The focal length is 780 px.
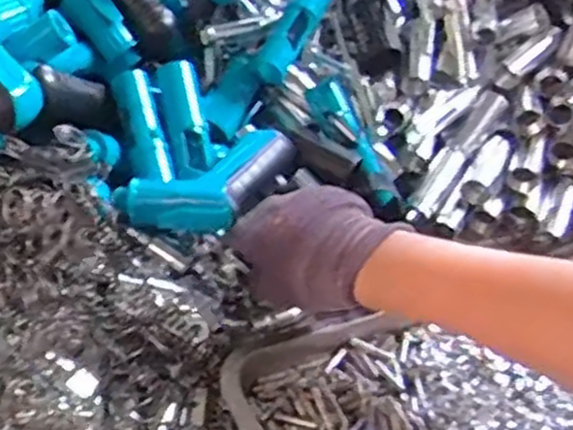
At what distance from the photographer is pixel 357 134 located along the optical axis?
671 mm

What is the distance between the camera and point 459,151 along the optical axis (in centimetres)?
70.3

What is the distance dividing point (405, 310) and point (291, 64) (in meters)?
0.297

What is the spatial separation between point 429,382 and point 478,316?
9.5 cm

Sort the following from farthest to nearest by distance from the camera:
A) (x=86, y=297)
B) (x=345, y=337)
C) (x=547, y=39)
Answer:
(x=547, y=39), (x=345, y=337), (x=86, y=297)

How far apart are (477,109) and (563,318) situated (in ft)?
1.019

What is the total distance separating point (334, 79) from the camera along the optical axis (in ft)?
2.171

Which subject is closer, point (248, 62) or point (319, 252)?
point (319, 252)

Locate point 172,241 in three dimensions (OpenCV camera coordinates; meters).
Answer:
(-0.084, 0.019, 0.562)

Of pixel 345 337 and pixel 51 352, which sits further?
pixel 345 337

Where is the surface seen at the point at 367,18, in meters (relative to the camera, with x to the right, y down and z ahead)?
(0.068, -0.171, 0.704)

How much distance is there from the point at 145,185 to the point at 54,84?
0.097 meters

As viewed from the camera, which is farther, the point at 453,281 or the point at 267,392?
the point at 267,392

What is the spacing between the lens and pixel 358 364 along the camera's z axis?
1.761 feet

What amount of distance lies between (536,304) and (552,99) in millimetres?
323

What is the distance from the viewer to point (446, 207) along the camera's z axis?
67.2 centimetres

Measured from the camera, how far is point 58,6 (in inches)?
25.40

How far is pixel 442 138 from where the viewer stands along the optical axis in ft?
2.351

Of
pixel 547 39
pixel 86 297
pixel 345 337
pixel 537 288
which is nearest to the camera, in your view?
pixel 537 288

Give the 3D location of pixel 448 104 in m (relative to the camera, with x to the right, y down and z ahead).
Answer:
(0.138, -0.097, 0.720)

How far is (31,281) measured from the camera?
1.585 feet

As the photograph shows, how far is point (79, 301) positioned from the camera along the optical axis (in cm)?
49.4
